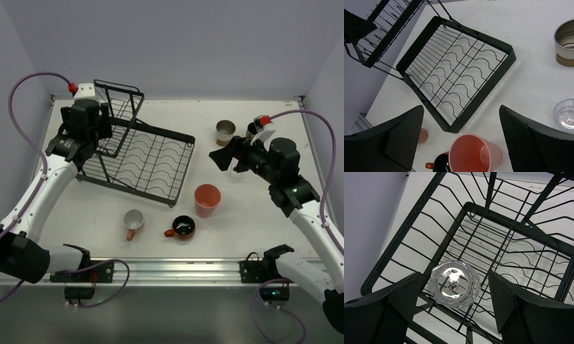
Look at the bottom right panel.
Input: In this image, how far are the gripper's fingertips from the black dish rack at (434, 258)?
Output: 22.3 cm
